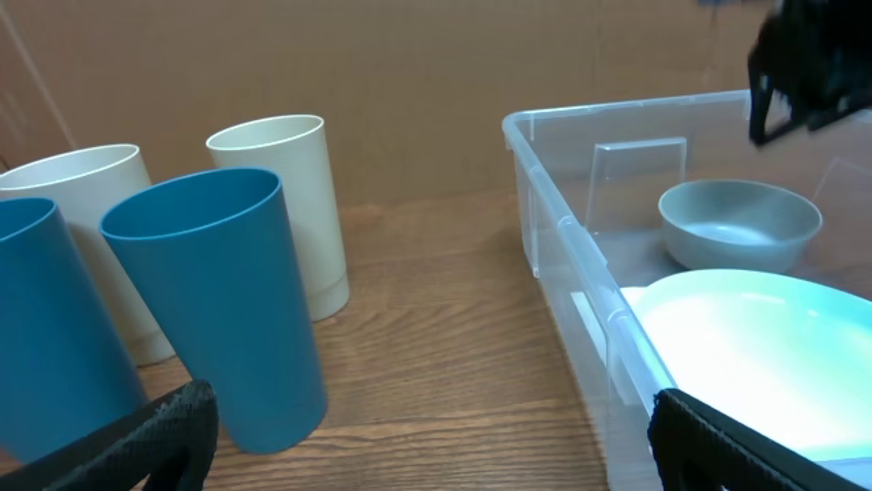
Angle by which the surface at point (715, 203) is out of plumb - 26 deg
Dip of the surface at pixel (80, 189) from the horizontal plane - 86 deg
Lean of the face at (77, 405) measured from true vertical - 4 deg
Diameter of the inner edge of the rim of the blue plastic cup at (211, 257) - 8.6 centimetres
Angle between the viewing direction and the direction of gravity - 61 deg
